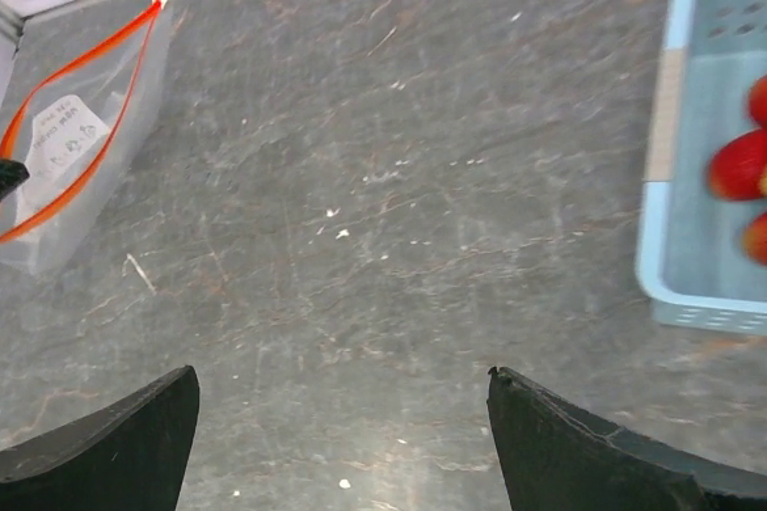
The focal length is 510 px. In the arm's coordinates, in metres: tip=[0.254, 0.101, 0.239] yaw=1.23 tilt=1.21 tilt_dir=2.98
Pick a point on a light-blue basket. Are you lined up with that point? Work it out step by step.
Light-blue basket: pixel (702, 282)
Where the gripper would land, going straight down: (486, 425)
Offset right in the picture ~ 0.138 m
Offset up in the picture ~ 0.081 m
Picture right, in the arm's axes = (cos(yaw), sin(yaw)) = (cos(1.23), sin(1.23)) = (0.334, 0.942)
Picture up, in the arm's axes = (-sin(yaw), cos(yaw)) = (-0.942, 0.334)
Move = offset right * picture right + offset up * picture up = 0.138 * (0.334, 0.942) + 0.081 * (-0.942, 0.334) = (-0.030, 0.157) m
New position = tip + move = (0.254, 0.101) + (-0.030, 0.157) = (0.224, 0.258) m
Length of the move = sqrt((-0.030)**2 + 0.157**2) = 0.160 m
Lined up (within 0.02 m)? 0.160 >= 0.02, so no
